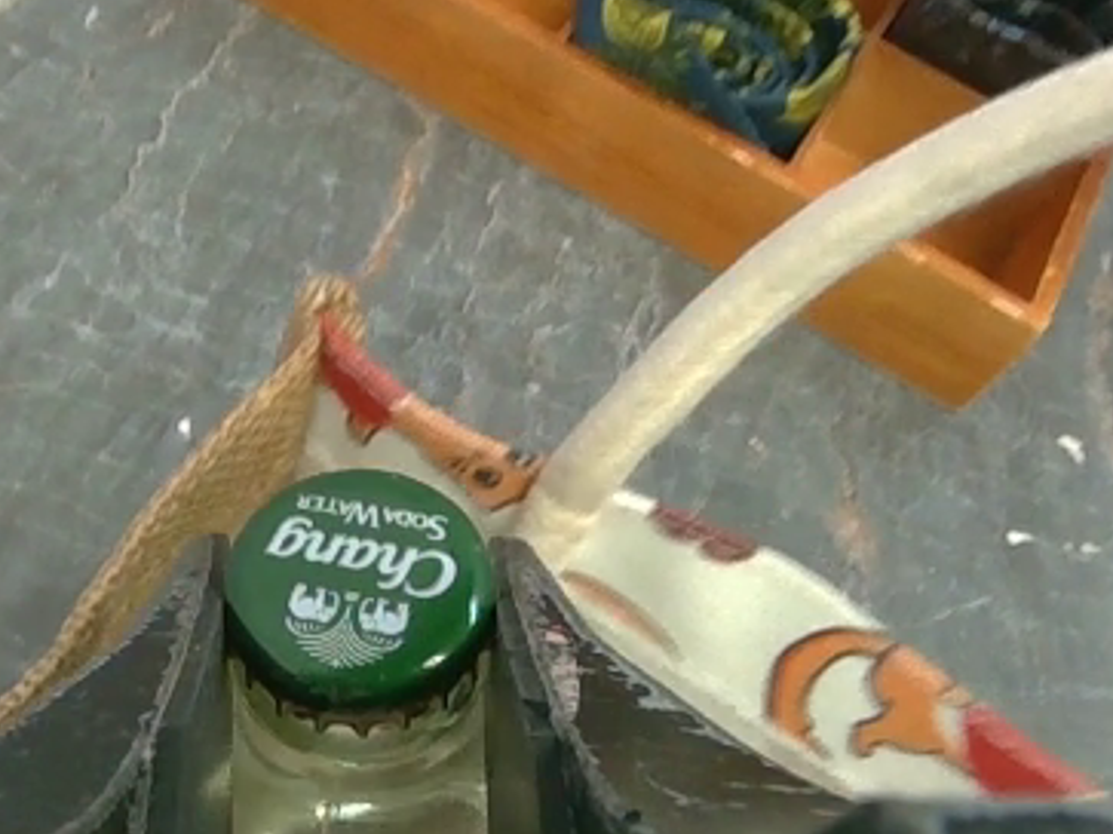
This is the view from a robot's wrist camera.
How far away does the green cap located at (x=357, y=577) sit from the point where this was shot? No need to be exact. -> Looks like 12 centimetres.
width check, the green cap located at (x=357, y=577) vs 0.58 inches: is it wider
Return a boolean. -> True
